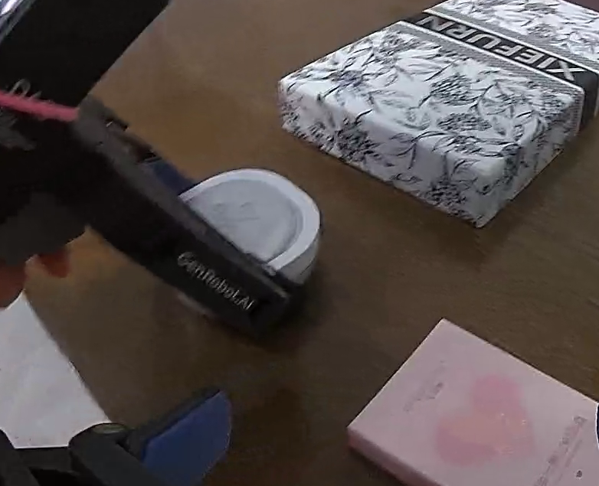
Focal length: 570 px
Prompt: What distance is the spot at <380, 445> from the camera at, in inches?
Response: 7.6 in

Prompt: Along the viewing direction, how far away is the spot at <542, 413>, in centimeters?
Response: 19.1 cm

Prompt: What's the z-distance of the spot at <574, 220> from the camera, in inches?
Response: 11.1 in

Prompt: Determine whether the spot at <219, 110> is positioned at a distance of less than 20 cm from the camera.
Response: no

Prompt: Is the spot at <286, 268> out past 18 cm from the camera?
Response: yes

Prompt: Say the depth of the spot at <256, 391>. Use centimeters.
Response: 23.1 cm

